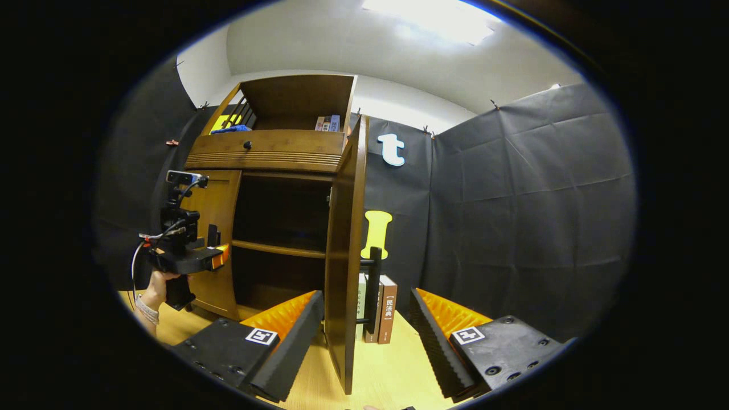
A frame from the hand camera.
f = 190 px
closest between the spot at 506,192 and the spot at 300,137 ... The spot at 300,137
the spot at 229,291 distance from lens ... 15 inches
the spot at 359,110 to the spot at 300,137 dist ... 46 inches
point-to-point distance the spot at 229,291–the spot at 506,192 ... 47 inches
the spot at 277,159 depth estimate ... 18 inches
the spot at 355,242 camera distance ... 7 inches
